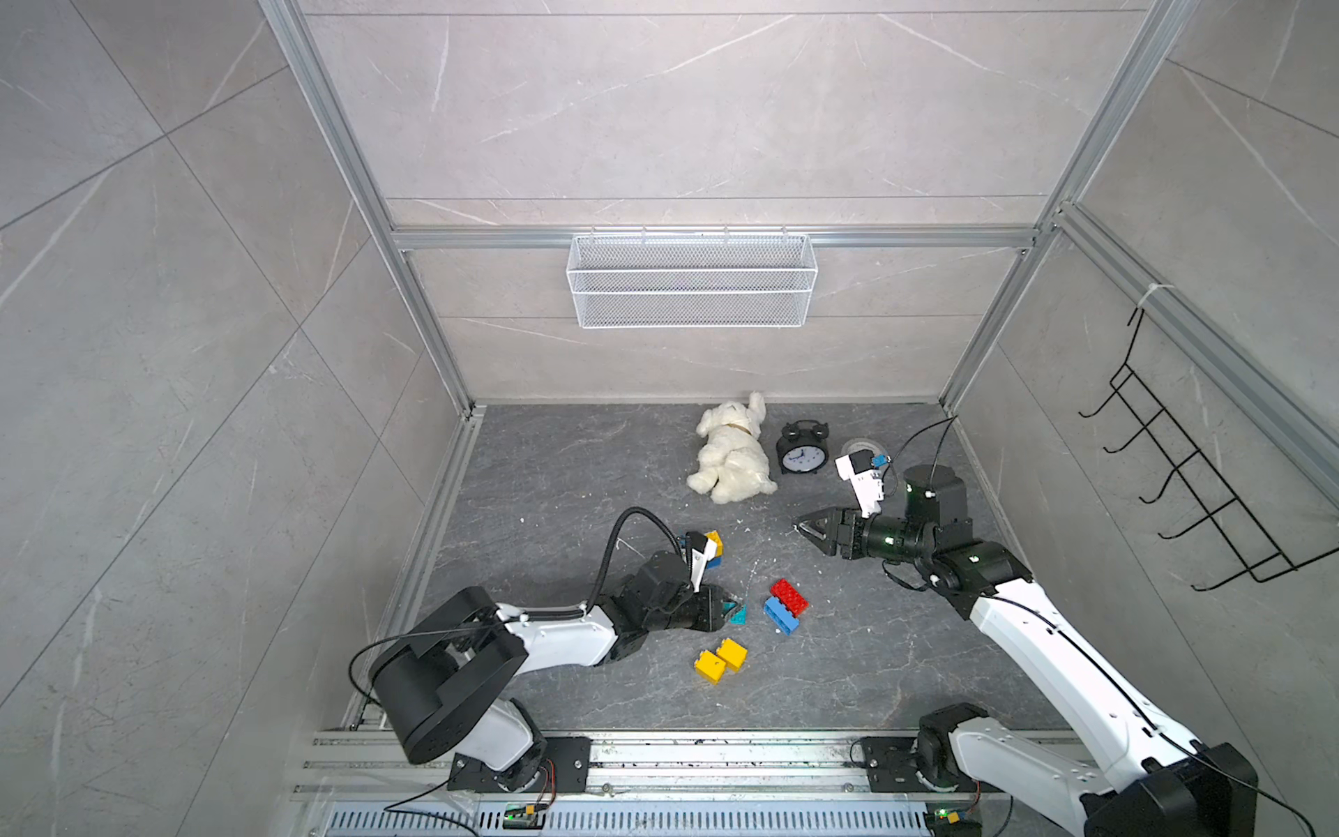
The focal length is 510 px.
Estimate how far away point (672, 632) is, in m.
0.880
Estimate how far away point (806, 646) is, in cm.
86.7
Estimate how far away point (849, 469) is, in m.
0.707
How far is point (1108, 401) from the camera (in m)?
0.805
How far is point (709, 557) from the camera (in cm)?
80.4
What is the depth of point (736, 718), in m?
0.797
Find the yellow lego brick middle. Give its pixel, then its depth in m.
(734, 655), 0.831 m
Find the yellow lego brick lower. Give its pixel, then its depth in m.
(712, 667), 0.818 m
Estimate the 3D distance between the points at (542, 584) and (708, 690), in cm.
35.1
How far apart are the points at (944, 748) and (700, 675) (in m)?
0.352
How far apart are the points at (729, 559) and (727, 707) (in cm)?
25.8
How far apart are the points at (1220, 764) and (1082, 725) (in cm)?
8.3
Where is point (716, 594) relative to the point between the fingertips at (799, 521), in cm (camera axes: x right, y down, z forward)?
-12.5, 10.7, -0.8
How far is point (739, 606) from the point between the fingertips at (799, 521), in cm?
17.8
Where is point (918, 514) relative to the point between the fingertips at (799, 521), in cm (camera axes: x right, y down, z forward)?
11.0, -3.0, -14.5
